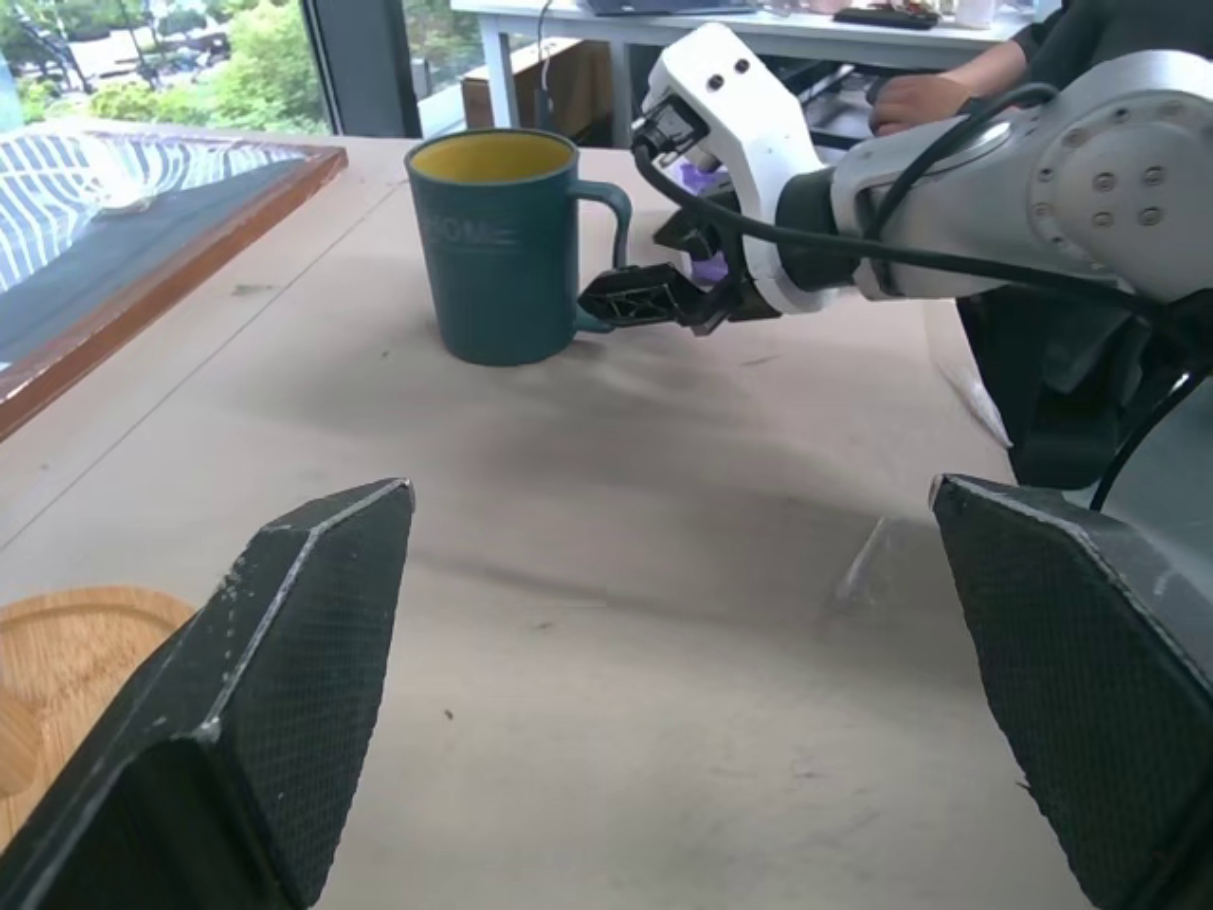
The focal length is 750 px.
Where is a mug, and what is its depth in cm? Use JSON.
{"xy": [495, 190], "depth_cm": 30.1}
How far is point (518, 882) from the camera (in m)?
0.18
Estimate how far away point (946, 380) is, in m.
0.35
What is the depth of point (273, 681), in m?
0.06
